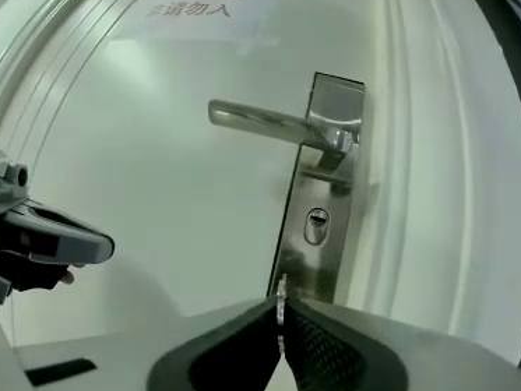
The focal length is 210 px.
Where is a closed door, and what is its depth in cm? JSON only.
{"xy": [112, 155], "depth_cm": 23.3}
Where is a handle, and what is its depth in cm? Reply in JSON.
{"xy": [267, 120], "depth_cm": 17.2}
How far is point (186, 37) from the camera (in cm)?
27.2
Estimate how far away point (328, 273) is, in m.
0.205
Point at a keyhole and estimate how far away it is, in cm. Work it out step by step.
Location: (314, 221)
Endpoints: (316, 208), (316, 245)
Apparent size = 245 - 208 = 37 px
Real size: about 3.7 cm
Distance = focal length * real size / apparent size = 210 * 3.7 / 37 = 21.0 cm
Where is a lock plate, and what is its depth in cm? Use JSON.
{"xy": [335, 99], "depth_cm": 24.9}
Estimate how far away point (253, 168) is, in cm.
23.8
